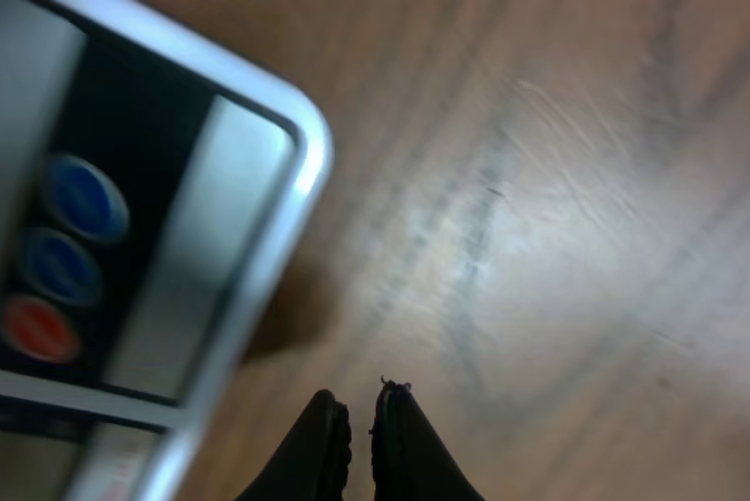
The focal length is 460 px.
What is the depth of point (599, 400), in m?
0.146
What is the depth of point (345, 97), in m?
0.103
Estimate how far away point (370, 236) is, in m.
0.115
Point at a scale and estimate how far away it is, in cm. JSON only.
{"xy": [119, 155], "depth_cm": 7.9}
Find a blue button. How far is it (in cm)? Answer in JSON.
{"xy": [85, 200], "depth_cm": 8.1}
